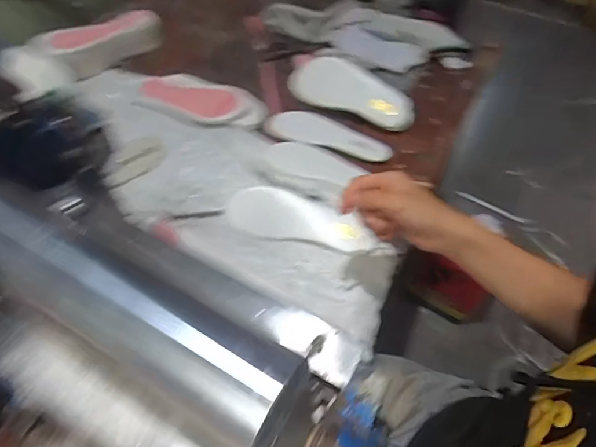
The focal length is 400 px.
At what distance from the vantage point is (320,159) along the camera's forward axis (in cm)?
71.3

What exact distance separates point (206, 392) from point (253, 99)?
2.227 ft

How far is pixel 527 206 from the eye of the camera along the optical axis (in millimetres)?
1999

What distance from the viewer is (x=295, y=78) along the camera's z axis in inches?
31.91

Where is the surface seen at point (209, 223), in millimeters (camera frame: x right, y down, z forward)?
(-134, 0, 622)

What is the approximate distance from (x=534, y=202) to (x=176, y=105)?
1842 millimetres

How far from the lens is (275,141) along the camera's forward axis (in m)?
0.753

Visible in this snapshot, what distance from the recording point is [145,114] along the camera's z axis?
786 millimetres

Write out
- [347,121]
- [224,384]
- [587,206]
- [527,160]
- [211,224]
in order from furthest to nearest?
[527,160], [587,206], [347,121], [211,224], [224,384]

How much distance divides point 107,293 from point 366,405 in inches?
6.35

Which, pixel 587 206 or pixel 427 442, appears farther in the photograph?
pixel 587 206

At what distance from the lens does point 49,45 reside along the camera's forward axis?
0.848 m

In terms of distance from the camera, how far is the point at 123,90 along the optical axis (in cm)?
81.1

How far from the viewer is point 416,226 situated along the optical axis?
1.426 ft

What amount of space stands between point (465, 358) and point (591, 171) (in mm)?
1354

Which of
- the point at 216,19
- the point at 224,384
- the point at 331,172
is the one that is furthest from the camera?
the point at 216,19

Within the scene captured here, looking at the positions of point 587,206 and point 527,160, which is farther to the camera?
point 527,160

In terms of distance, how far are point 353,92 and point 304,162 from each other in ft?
0.631

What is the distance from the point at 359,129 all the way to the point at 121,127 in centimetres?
44.8

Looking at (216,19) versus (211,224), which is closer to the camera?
(211,224)

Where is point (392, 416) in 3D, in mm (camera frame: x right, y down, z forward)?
(133, 269, 559)

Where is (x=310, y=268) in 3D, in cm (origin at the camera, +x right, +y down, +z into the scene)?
(1.8, 6.6, 58.5)

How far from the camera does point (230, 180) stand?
695mm
